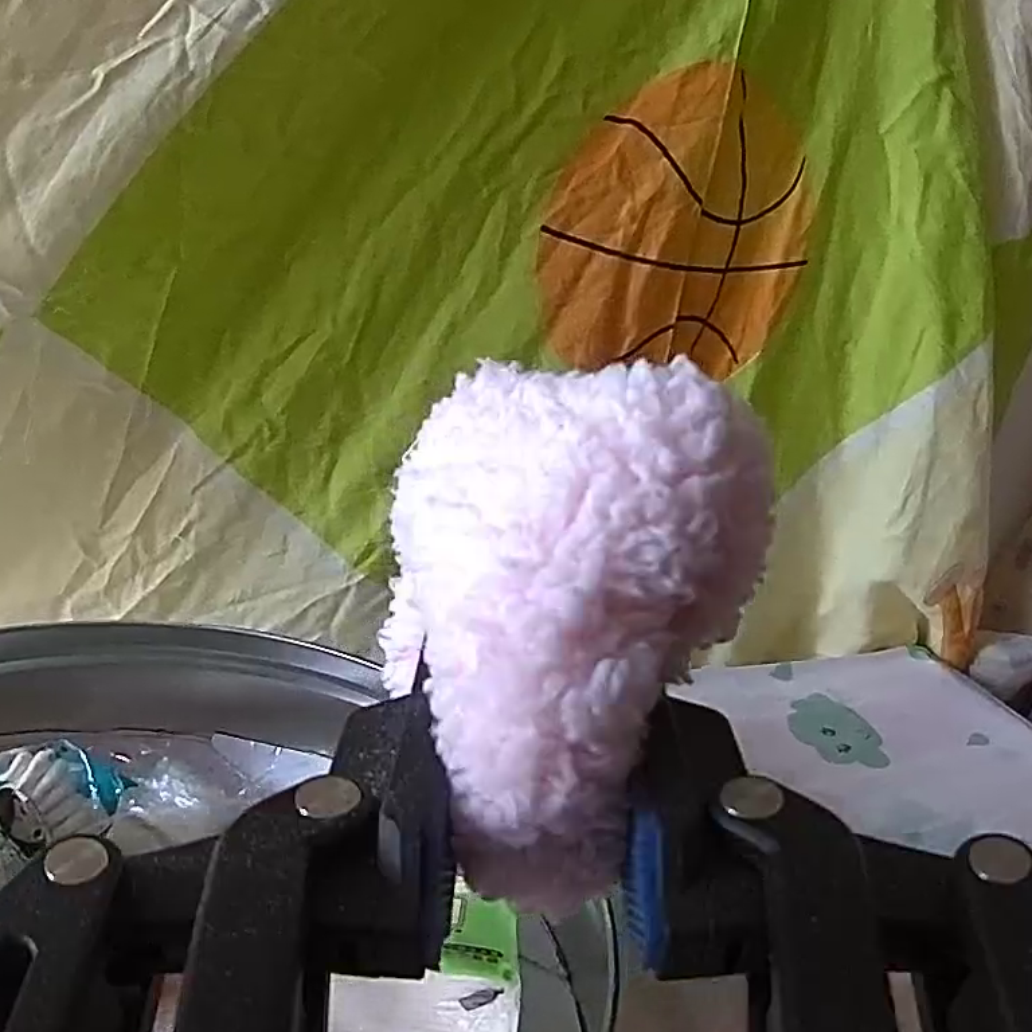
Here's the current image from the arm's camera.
I need the width of the fluffy pink puff at pixel 582,528.
(A) 0.04 m
(B) 0.08 m
(C) 0.02 m
Answer: A
how far away is the fluffy pink puff at pixel 582,528 from the camera in this shot
(A) 0.04 m
(B) 0.06 m
(C) 0.02 m
(D) 0.09 m
Answer: D
